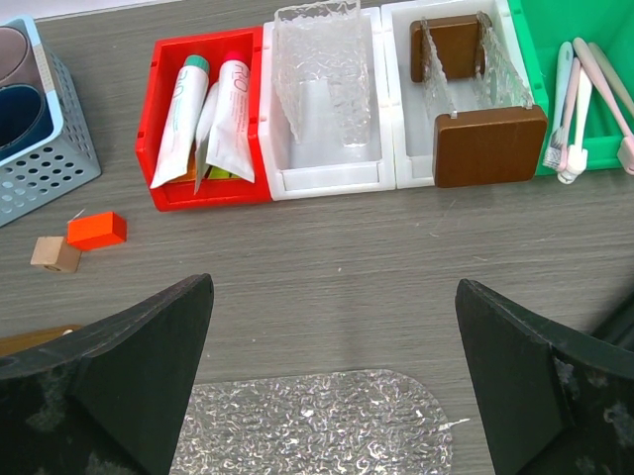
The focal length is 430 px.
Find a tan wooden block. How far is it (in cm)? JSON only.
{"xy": [54, 253], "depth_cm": 43.0}
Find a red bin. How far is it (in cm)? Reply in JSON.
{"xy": [159, 119], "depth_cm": 42.8}
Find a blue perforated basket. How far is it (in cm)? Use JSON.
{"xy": [7, 189], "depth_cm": 44.3}
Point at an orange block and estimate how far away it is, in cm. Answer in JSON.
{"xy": [96, 231], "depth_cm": 43.8}
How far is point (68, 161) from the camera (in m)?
0.454
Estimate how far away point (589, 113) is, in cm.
41.3
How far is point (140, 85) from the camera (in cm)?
54.3
